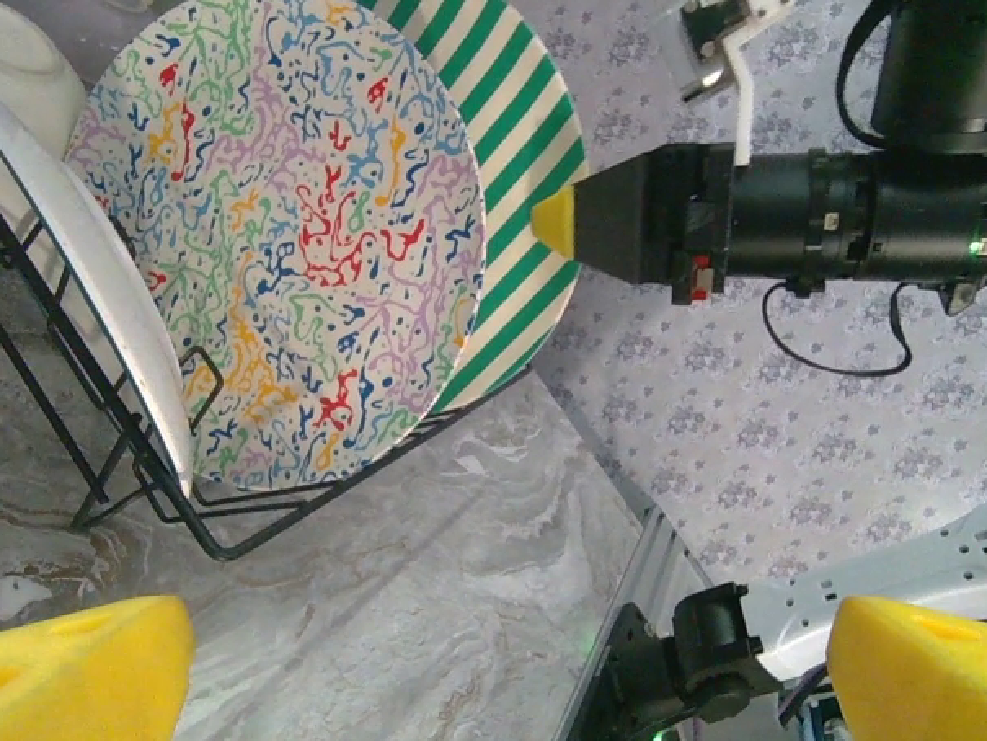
Image-frame vertical shift to point the gripper at the green-striped plate seen at column 526, row 196 ... Up.
the multicoloured squiggle plate seen at column 283, row 245 left-right relation to gripper ... Left.
the green-striped plate seen at column 526, row 196 left-right offset from the gripper axis ... Right 0.3 inches.
